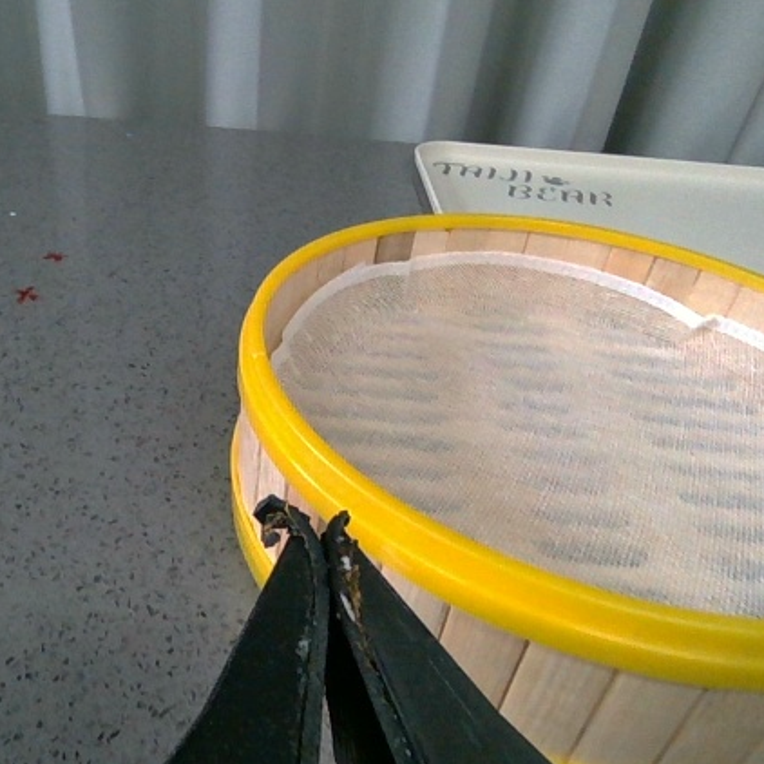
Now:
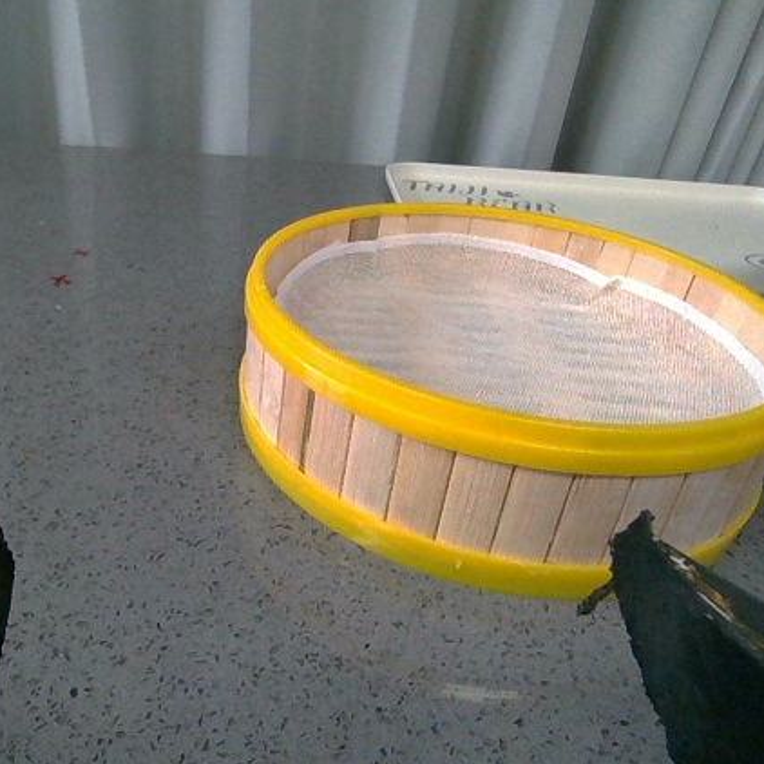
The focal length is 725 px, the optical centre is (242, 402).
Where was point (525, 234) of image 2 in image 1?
[596, 255]
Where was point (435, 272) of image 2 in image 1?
[480, 300]
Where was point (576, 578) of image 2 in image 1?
out of view
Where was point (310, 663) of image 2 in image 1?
out of view
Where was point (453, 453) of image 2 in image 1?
[525, 641]
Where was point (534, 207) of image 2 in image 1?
[588, 198]
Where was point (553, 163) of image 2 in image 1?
[603, 143]
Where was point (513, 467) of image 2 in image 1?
[615, 671]
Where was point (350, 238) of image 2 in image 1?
[376, 259]
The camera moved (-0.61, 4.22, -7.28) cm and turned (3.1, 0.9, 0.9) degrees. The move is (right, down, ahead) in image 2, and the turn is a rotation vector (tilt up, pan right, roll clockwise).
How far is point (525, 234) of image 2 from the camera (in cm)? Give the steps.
In image 1: (596, 255)
Lens distortion: small
Corrected for the turn = (596, 255) rotated by (-3.1, -0.9, -0.9) degrees = (577, 291)
Shift in y = 291 - 234 = 57 px
Pixels from centre = 291 - 402 = -111 px
Depth = (focal length · move down - pixels from centre · move ahead) / shift = (725 · 4.22 - (-111) · (-7.28)) / 57 = (3059.5 - 808.08) / 57 = 2251.42 / 57 = 39.5 cm
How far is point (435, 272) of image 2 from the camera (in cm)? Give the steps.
In image 1: (480, 300)
Lens distortion: small
Corrected for the turn = (480, 300) rotated by (-3.1, -0.9, -0.9) degrees = (465, 337)
Shift in y = 337 - 272 = 65 px
Pixels from centre = 337 - 402 = -65 px
Depth = (focal length · move down - pixels from centre · move ahead) / shift = (725 · 4.22 - (-65) · (-7.28)) / 65 = (3059.5 - 473.2) / 65 = 2586.3 / 65 = 39.8 cm
